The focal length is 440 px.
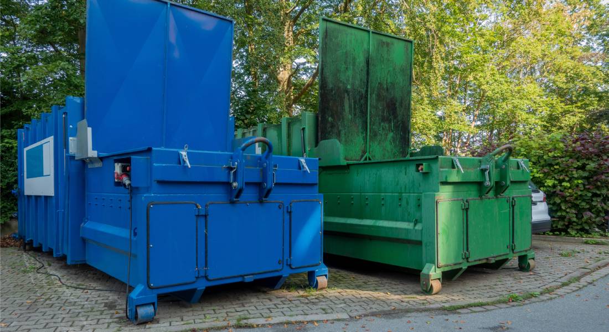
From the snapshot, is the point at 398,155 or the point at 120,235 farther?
the point at 398,155

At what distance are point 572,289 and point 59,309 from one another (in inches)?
248

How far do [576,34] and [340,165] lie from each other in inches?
1013

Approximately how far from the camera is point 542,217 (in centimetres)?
909

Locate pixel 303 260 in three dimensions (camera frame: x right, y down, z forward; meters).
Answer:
(-0.02, 1.17, 5.41)

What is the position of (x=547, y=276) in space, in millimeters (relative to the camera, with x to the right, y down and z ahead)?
(3589, 1641, 6457)

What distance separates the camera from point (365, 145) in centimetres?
811

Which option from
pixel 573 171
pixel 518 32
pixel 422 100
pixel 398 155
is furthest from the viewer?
pixel 518 32

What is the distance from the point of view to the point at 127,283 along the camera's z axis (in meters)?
4.39

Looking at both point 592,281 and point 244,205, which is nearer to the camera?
point 244,205

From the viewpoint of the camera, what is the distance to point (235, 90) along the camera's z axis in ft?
42.8

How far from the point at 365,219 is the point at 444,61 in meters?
12.2

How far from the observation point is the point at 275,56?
521 inches

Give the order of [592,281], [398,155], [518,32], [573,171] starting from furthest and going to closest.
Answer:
[518,32] → [573,171] → [398,155] → [592,281]

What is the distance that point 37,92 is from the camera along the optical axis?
40.7 feet

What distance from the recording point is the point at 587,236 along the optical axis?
33.1 ft

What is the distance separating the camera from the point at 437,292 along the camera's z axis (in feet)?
18.0

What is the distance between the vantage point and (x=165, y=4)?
6.38 m

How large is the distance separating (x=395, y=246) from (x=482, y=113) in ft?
70.9

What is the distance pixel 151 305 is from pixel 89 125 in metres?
2.67

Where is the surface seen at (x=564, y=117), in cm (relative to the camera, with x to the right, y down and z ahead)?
(1390, -262, 2336)

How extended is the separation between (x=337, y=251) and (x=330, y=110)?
8.06ft

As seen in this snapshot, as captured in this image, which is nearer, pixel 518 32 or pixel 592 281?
pixel 592 281
